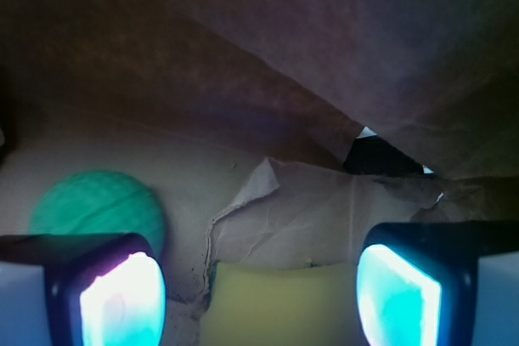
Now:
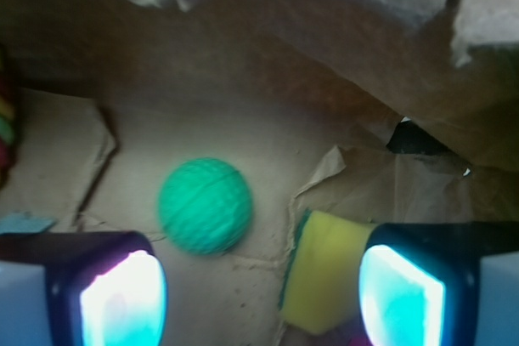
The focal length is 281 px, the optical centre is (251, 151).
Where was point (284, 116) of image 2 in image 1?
[220, 121]
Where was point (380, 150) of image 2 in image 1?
[332, 170]
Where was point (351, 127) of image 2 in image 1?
[300, 141]
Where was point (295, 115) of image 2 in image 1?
[234, 121]
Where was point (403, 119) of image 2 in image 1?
[364, 131]
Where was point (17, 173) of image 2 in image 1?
out of view
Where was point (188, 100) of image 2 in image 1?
[106, 94]
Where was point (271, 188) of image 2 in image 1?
[196, 209]
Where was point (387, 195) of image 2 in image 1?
[339, 226]
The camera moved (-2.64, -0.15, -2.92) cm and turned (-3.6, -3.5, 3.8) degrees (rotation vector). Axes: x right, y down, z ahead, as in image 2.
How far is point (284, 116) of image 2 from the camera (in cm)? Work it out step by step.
Same point in image 1: (220, 121)
Lens distortion: small
Corrected for the turn = (220, 121) rotated by (3.6, 3.5, -3.8) degrees = (235, 105)
Disparity in x = 235 - 284 = -49 px
Pixels from centre = 235 - 251 = -16 px
Depth = (focal length * move right - pixels from centre * move ahead) / disparity = (281 * (-2.64) - (-16) * (-2.92)) / (-49) = (-741.84 - 46.72) / (-49) = -788.56 / (-49) = 16.1 cm
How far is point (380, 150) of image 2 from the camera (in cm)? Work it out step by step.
Same point in image 1: (332, 170)
Lens distortion: small
Corrected for the turn = (332, 170) rotated by (3.6, 3.5, -3.8) degrees = (351, 146)
Disparity in x = 351 - 380 = -29 px
Pixels from centre = 351 - 251 = 100 px
Depth = (focal length * move right - pixels from centre * move ahead) / disparity = (281 * (-2.64) - 100 * (-2.92)) / (-29) = (-741.84 - (-292)) / (-29) = -449.84 / (-29) = 15.5 cm
